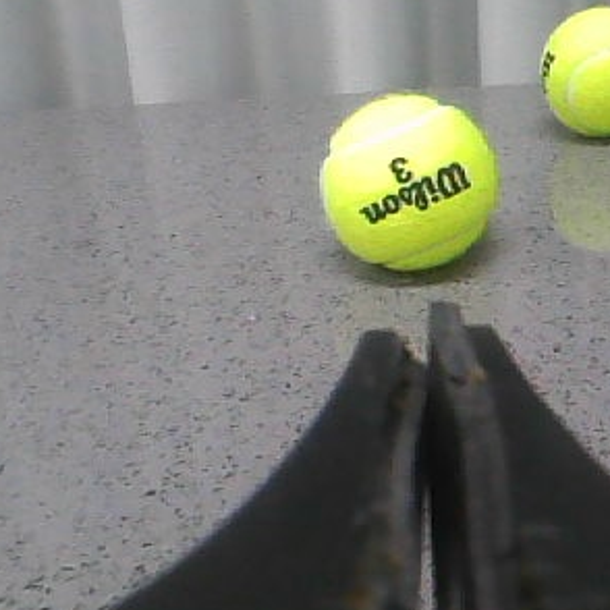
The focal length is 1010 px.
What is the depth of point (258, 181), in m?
0.511
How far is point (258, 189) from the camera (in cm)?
49.8
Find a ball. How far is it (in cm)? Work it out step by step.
Pixel: (409, 173)
Endpoints: (327, 155), (493, 210)
Apparent span = sqrt((493 - 327)**2 + (210 - 155)**2) = 175 px
Physical span ~ 6.5 cm
Distance from the camera = focal length * physical span / apparent span = 1010 * 6.5 / 175 = 37.5 cm
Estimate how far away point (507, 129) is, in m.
0.572
